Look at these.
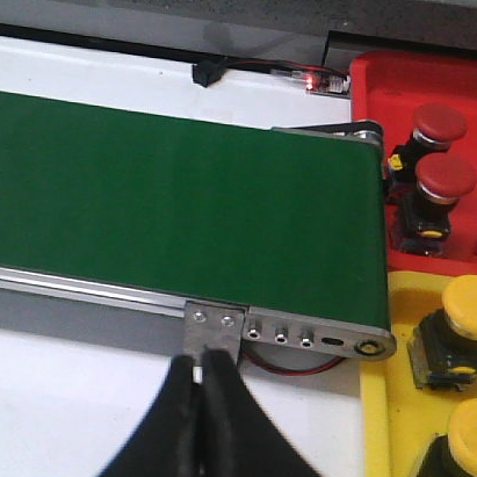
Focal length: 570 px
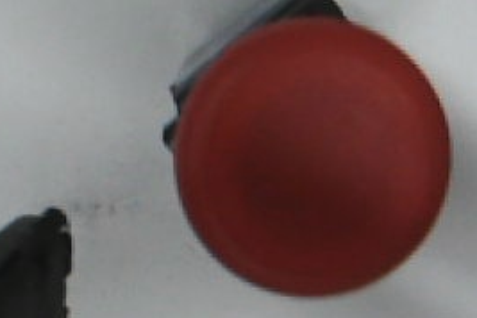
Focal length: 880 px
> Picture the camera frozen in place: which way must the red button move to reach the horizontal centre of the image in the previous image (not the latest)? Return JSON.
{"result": "left"}
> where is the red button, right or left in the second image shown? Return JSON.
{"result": "right"}
